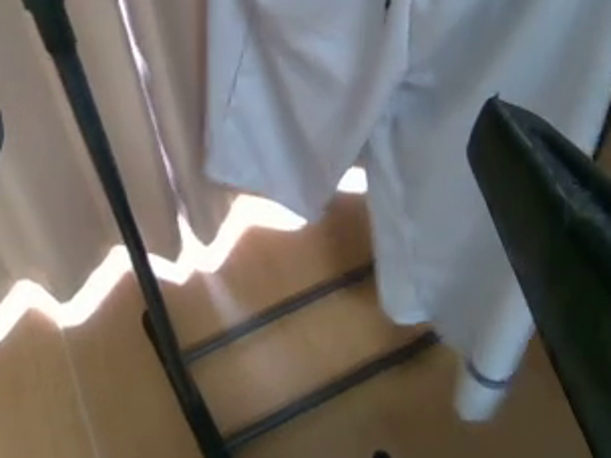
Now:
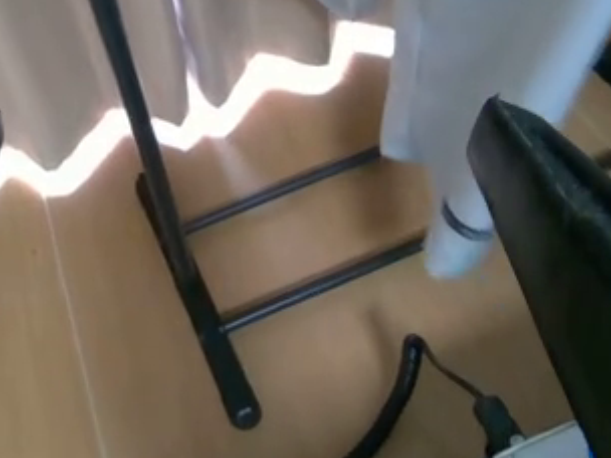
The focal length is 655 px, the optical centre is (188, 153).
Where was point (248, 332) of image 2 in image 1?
[246, 449]
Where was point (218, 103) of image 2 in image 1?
[207, 241]
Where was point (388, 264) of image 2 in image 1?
[360, 380]
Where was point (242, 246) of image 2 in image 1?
[235, 368]
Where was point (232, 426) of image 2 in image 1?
out of view
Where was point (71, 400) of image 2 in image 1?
out of view
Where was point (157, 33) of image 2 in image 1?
[157, 196]
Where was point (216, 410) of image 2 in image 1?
out of view
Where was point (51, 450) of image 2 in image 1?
out of view
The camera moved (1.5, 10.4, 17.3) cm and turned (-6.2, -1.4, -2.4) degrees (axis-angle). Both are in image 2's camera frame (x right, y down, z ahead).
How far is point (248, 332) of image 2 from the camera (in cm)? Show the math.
In image 1: (246, 449)
Lens distortion: small
Without the rotation = (246, 449) rotated by (6.2, 1.4, 2.4) degrees = (249, 370)
Shift in y = 370 - 332 = 38 px
Pixels from centre = 370 - 153 = 217 px
Depth = (focal length * move down - pixels from centre * move ahead) / shift = (655 * 10.4 - 217 * 17.3) / 38 = (6812 - 3754.1) / 38 = 3057.9 / 38 = 80.5 cm
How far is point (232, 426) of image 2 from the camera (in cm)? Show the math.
In image 1: out of view, so can't triangulate
Depth by eye ≈ 73.9 cm
